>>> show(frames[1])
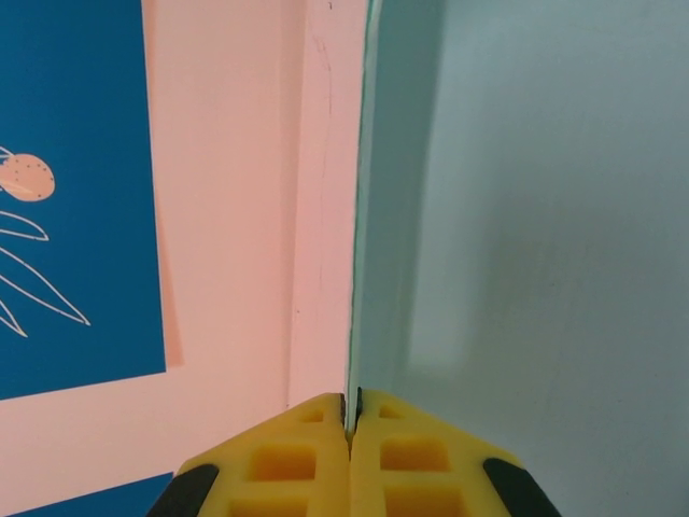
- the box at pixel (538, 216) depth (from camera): 6.3 in
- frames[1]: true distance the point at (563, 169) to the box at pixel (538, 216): 0.8 in
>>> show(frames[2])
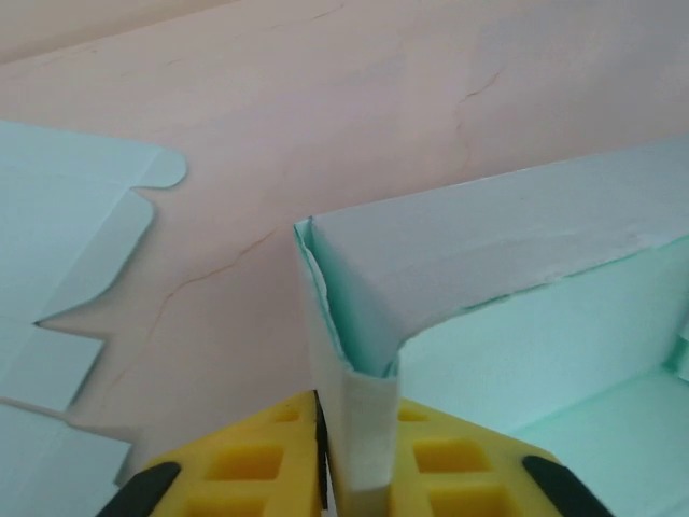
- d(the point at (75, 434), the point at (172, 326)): 2.5 in
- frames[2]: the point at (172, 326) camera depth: 8.8 in
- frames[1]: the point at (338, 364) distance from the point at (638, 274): 9.9 in
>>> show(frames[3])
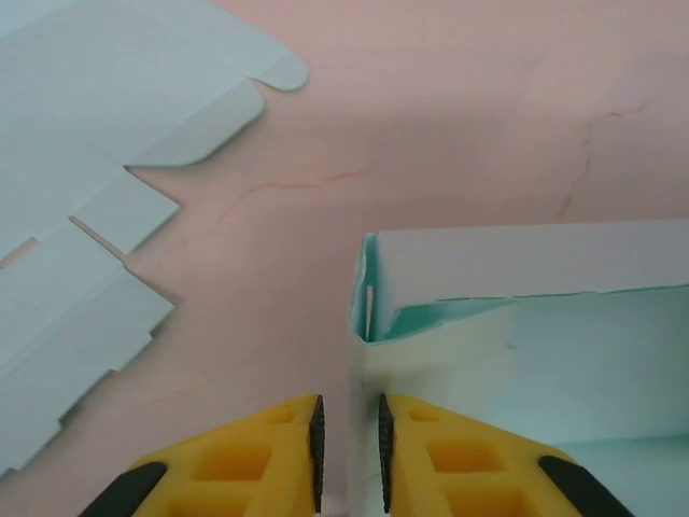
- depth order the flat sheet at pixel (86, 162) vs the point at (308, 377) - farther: the flat sheet at pixel (86, 162)
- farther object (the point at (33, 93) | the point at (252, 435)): the point at (33, 93)
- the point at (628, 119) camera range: 11.7 in
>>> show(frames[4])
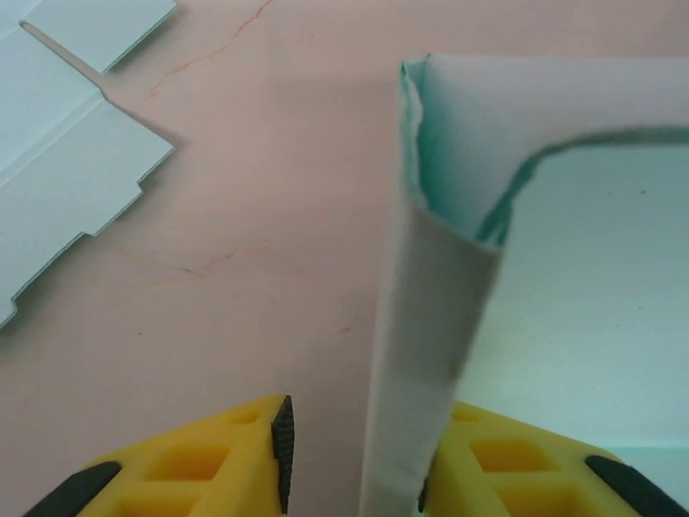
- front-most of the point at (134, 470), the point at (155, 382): the point at (134, 470)
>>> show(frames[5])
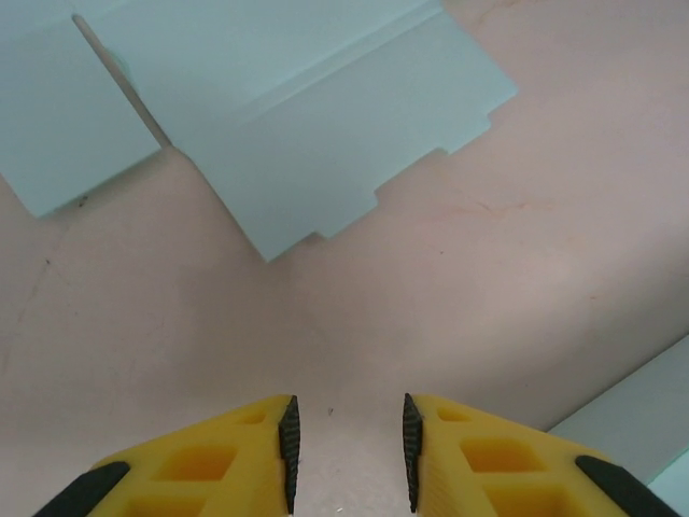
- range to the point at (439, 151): 5.0 in
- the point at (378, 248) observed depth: 5.1 in
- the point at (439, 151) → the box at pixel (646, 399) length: 4.4 in
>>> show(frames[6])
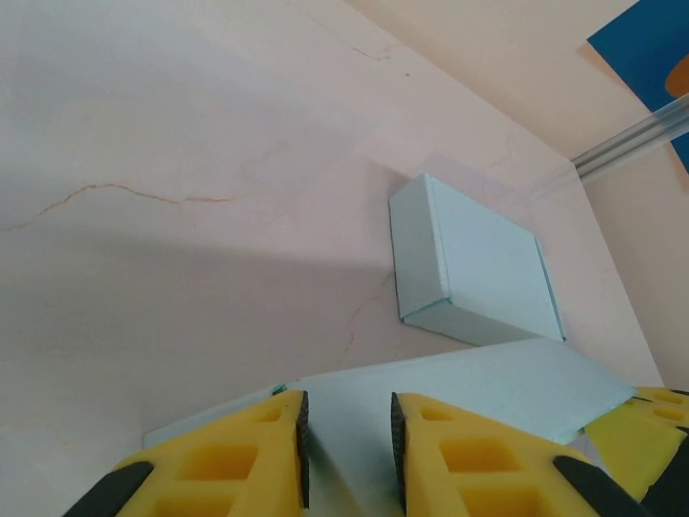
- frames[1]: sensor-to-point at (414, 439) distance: 2.8 in
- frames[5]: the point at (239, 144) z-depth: 4.7 in
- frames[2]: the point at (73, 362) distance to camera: 8.3 in
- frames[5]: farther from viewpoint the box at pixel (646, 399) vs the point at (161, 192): the box at pixel (646, 399)
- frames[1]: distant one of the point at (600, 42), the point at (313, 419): the point at (600, 42)
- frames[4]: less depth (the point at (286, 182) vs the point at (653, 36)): the point at (286, 182)
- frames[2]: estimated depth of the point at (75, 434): 7.6 in
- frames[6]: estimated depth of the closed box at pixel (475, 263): 11.8 in
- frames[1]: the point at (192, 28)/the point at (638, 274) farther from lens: the point at (192, 28)
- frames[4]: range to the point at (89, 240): 5.1 in
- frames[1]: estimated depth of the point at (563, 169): 5.8 in
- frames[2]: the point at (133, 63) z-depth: 14.1 in
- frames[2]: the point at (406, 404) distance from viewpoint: 3.3 in
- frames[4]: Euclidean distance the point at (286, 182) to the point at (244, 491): 3.8 in
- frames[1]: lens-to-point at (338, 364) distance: 13.6 in
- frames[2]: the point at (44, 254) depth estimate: 9.8 in
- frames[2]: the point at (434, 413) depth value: 3.1 in
